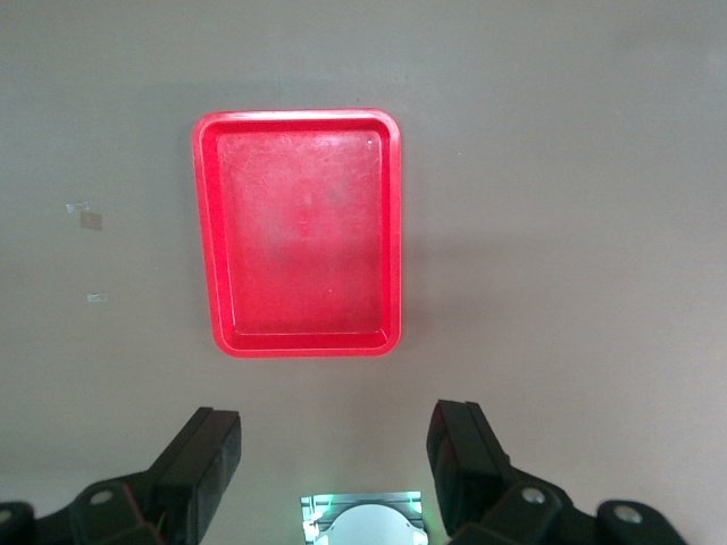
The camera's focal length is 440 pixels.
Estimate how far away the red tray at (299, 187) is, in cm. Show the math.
Physical size ≈ 32.8 cm
Edges: (296, 111), (298, 355)
Size in the image = √((298 − 296)² + (355 − 111)²) = 244 px
Distance from the camera = focal length × physical size ÷ size in the image = 440 × 32.8 ÷ 244 = 59.1 cm
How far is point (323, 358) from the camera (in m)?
0.66
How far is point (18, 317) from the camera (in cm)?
64.5
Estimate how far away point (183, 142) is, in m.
0.58
